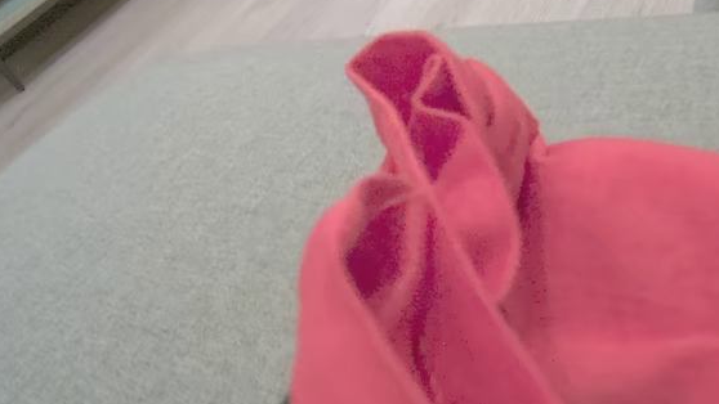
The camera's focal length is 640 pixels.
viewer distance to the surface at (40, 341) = 272 millimetres.
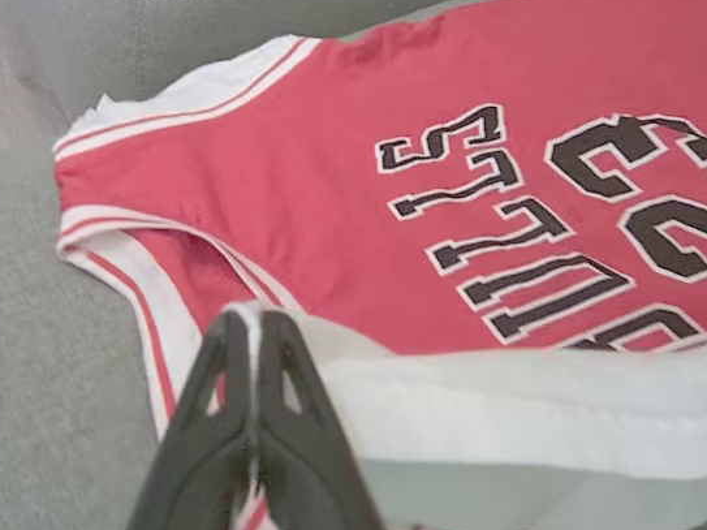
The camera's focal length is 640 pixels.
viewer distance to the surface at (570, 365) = 129 millimetres.
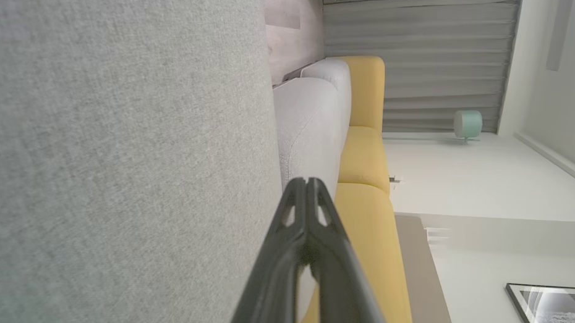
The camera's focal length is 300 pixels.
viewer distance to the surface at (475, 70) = 3258 millimetres.
